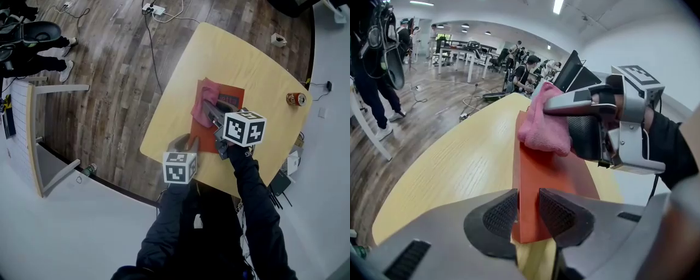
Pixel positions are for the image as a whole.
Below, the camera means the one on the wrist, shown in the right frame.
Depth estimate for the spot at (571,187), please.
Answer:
12.2 cm.
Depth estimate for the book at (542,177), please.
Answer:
12.3 cm.
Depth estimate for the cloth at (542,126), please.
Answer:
12.6 cm.
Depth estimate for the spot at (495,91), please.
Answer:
200.4 cm.
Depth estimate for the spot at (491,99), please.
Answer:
159.3 cm.
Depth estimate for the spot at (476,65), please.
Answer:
311.3 cm.
